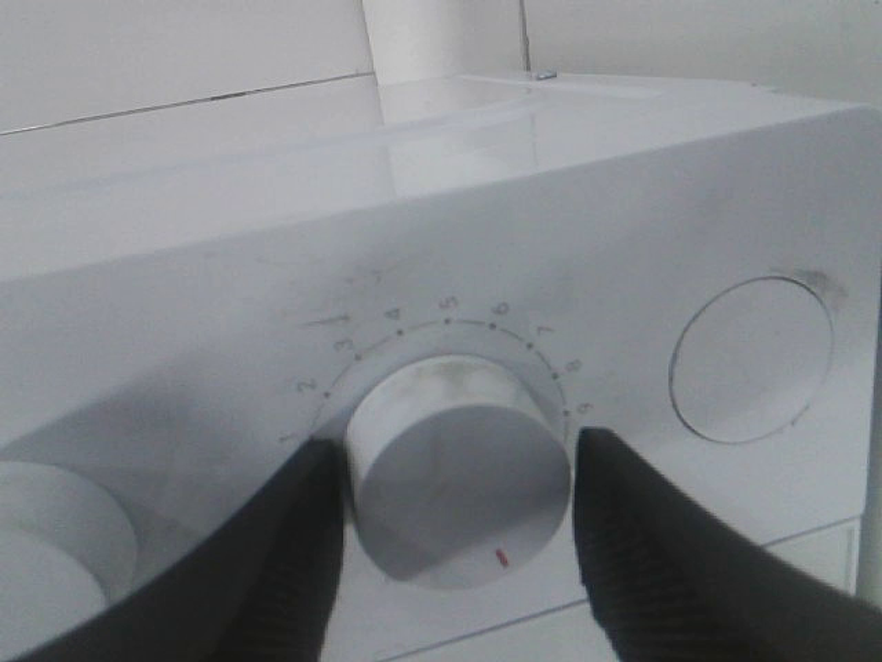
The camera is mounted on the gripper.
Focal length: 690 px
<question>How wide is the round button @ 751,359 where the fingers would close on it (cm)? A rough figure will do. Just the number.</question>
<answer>4</answer>
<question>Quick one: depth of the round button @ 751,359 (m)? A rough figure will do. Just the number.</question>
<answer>0.13</answer>
